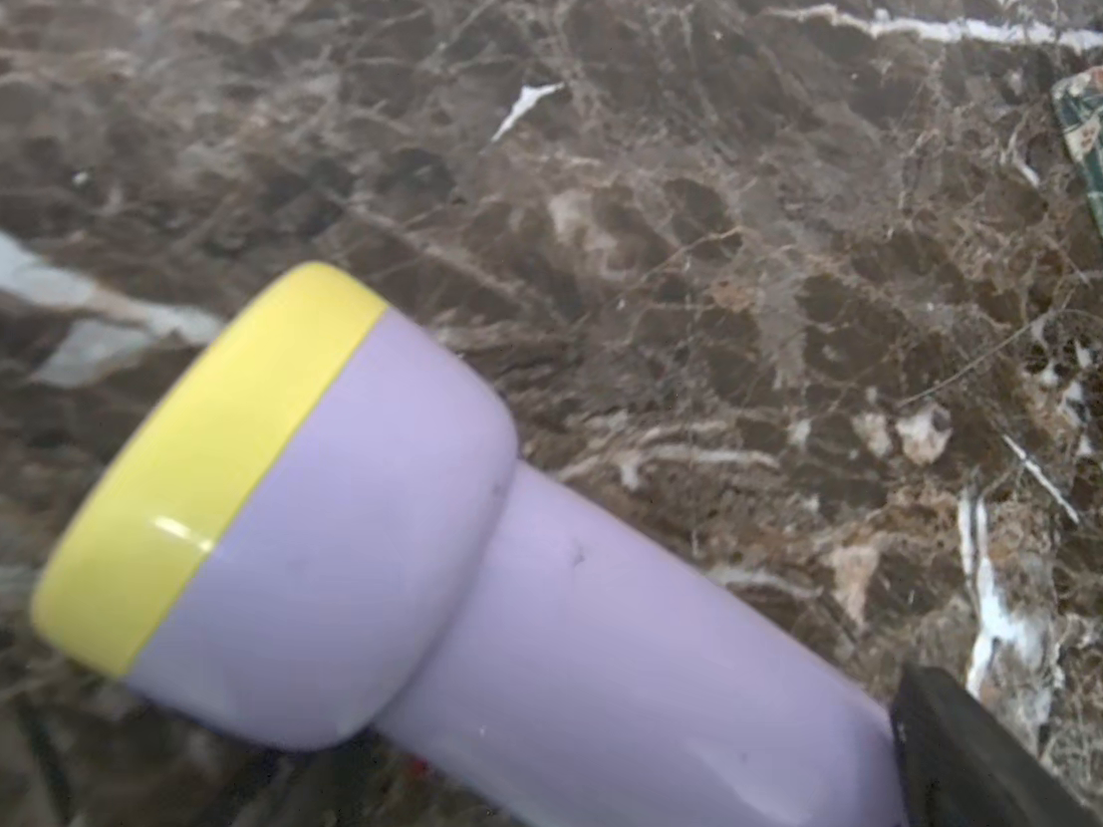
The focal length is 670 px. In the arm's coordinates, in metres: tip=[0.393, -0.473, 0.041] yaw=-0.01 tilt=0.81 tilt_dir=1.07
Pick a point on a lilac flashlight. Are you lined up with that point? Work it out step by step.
Lilac flashlight: pixel (508, 613)
Spot straight below the gripper: (629, 708)
Gap right in the picture ≈ -0.023 m
Gap up in the picture ≈ 0.016 m
Picture right, in the arm's axes = (cos(yaw), sin(yaw)) = (cos(-0.01), sin(-0.01)) = (1.000, -0.010)
Picture up, in the arm's axes = (-sin(yaw), cos(yaw)) = (0.010, 1.000)
Move = gap right × picture right + gap up × picture up = -0.023 × (1.000, -0.010) + 0.016 × (0.010, 1.000) = (-0.023, 0.016) m
Target = tip + move = (0.393, -0.473) + (-0.023, 0.016) = (0.370, -0.457) m
Distance to move = √((-0.023)² + 0.016²) = 0.028 m
Lined up (within 0.02 m)? 0.028 ≥ 0.02, so no
